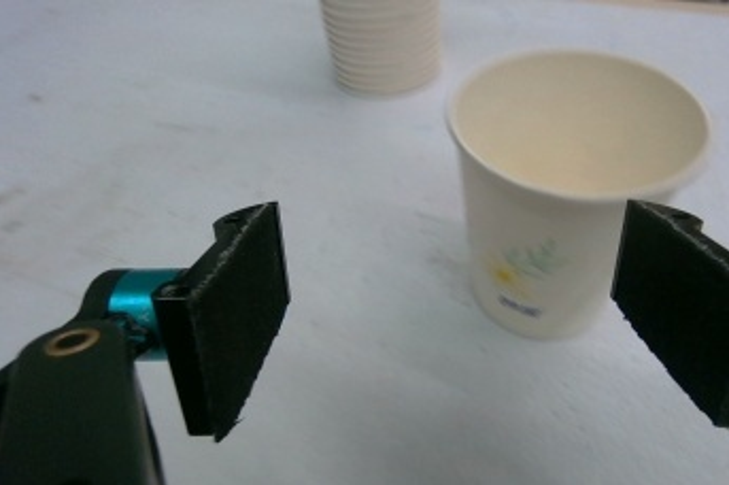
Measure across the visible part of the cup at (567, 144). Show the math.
Actual size ≈ 8.7 cm
Edge pixels: (472, 277), (629, 60)
Size in the image = sqrt((629 - 472)^2 + (277 - 60)^2) = 268 px
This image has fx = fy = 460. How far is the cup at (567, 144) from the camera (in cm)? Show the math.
Distance = focal length * actual size / size in the image = 460 * 8.7 / 268 = 14.9 cm
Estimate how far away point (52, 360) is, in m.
0.06
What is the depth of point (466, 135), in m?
0.14
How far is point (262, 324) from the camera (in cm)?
9.4
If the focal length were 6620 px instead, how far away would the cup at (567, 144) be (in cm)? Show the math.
Distance = focal length * actual size / size in the image = 6620 * 8.7 / 268 = 214.9 cm
